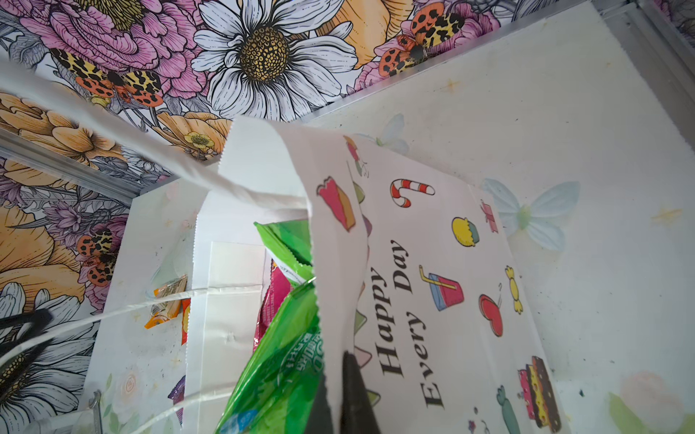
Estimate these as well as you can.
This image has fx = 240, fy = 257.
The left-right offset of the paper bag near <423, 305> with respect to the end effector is 1.9 inches right.
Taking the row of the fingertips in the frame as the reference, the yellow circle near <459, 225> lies above it.
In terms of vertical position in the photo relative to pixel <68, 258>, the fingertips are further down.
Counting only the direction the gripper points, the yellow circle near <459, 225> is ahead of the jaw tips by 4.7 inches.
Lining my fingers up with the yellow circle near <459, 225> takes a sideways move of 4.0 inches right.
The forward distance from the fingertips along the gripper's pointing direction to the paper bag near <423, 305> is 1.7 inches.
